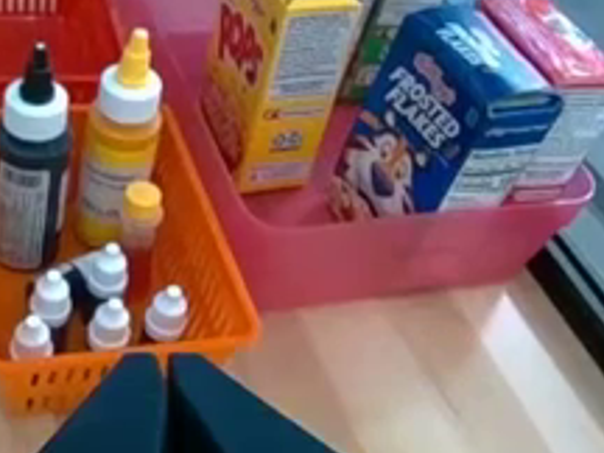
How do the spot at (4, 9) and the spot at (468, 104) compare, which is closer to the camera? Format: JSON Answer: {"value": "spot at (468, 104)"}
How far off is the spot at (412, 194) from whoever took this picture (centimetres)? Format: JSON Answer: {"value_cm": 45.3}
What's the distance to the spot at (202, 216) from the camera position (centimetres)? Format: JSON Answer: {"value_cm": 40.8}
